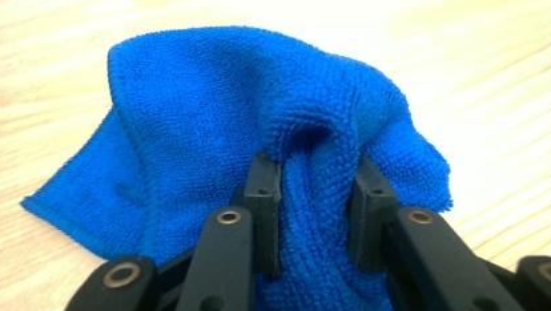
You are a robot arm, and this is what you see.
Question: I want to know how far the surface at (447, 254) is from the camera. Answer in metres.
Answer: around 0.057 metres

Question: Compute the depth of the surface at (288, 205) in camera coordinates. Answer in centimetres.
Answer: around 8.6 centimetres

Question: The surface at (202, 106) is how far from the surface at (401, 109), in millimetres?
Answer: around 80 millimetres

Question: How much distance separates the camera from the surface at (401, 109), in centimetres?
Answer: around 11.6 centimetres

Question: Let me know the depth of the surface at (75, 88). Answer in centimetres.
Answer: around 15.7 centimetres

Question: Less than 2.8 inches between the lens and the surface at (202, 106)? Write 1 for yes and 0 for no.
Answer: 0

